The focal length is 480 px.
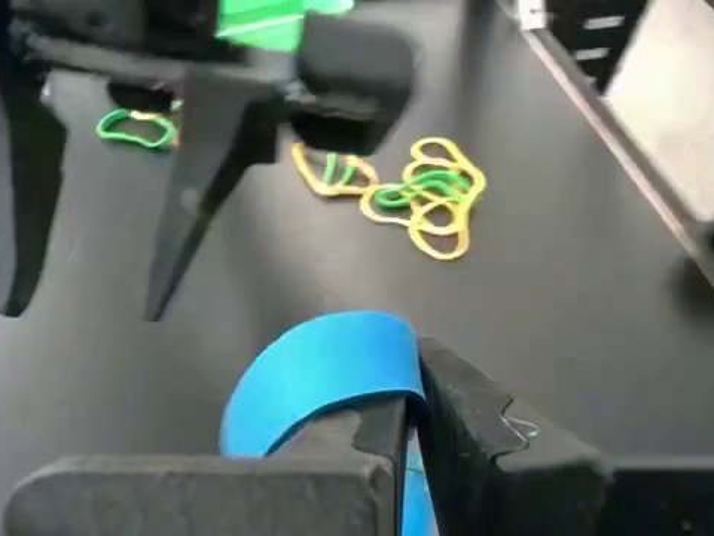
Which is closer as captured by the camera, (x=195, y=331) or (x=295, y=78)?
(x=295, y=78)

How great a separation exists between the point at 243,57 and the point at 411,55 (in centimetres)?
5.5

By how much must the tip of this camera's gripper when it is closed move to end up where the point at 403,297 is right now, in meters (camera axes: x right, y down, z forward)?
(0.018, -0.001, 0.200)

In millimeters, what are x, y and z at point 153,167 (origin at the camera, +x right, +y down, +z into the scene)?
(-159, -78, 379)

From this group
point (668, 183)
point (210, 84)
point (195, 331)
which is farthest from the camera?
point (668, 183)

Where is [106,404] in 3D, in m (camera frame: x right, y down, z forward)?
(-0.142, 0.077, 0.272)

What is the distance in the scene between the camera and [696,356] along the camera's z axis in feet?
0.930

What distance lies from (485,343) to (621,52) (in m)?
0.567

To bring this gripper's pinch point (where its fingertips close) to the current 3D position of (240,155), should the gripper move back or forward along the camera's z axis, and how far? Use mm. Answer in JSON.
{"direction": "forward", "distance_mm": 58}

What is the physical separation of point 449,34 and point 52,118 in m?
0.415

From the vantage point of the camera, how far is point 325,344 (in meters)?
0.086

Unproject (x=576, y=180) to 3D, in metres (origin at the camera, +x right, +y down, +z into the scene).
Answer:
(0.169, -0.067, 0.367)

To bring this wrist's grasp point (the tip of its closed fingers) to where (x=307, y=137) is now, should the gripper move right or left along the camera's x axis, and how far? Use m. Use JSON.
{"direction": "left", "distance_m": 0.033}

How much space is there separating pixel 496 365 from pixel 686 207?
20.3 cm

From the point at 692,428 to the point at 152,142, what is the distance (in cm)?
42.4

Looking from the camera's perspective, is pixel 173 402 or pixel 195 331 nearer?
pixel 173 402

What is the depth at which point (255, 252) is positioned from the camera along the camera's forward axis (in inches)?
13.05

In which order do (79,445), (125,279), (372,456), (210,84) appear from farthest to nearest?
(125,279) > (79,445) > (210,84) > (372,456)

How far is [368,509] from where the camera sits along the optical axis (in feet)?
0.117

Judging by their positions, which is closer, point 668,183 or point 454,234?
point 454,234

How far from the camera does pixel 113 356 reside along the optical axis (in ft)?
0.949

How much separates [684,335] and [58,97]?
526mm

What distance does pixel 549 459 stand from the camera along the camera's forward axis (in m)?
0.055

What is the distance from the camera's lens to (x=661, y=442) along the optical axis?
25.5 cm

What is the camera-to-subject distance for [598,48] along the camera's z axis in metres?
0.636

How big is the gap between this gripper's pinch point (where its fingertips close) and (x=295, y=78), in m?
0.095

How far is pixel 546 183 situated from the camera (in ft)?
1.198
